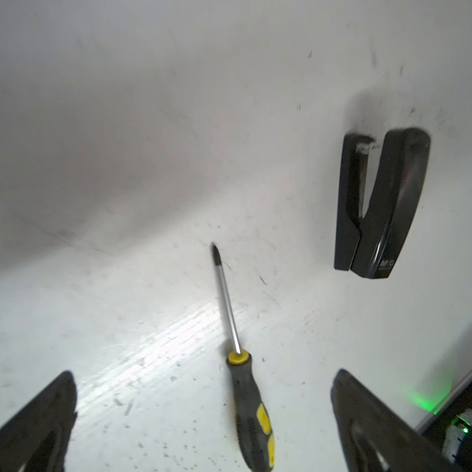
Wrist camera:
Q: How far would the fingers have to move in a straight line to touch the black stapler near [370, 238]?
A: about 16.2 cm
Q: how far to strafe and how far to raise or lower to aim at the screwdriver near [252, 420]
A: right 3.4 cm / down 10.1 cm
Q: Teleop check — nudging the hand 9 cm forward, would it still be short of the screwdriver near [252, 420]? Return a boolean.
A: false
